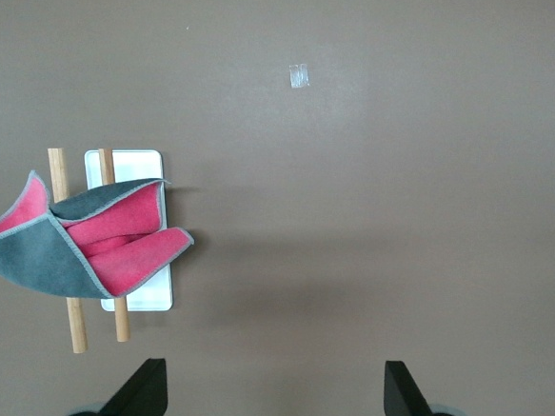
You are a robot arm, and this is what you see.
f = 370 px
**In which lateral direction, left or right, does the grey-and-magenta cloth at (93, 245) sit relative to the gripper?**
From what I can see, left.

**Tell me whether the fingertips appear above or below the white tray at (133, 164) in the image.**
In the image, the fingertips are below the white tray at (133, 164).

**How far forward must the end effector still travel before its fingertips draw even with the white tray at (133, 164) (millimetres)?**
Around 364 millimetres to go.

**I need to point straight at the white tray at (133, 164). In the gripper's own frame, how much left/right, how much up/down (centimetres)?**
Move the gripper 22.6 centimetres to the left and 12.0 centimetres up.

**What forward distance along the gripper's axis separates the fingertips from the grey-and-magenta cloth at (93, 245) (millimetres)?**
Roughly 252 millimetres.

